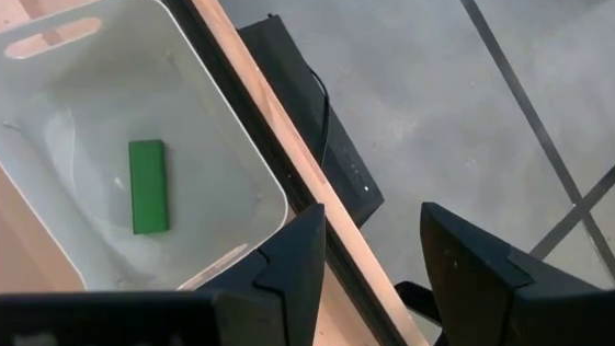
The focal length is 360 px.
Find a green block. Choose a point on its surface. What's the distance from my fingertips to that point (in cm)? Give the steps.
Where the fingertips would meet: at (378, 216), depth ≈ 10.9 cm
Green block: at (147, 160), depth ≈ 28.9 cm
Ahead = object depth − fingertip depth = 28.9 − 10.9 = 18.0 cm
Right of the fingertips ≈ -17.1 cm
Down from the fingertips ≈ -1.5 cm
Distance = √(ahead² + right² + down²) = √(18.0² + (-17.1)² + (-1.5)²) = 24.9 cm
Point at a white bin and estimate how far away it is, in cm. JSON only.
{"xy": [115, 88], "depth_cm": 29.7}
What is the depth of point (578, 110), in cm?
173.8
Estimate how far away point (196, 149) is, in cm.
31.3
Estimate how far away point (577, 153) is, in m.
1.698
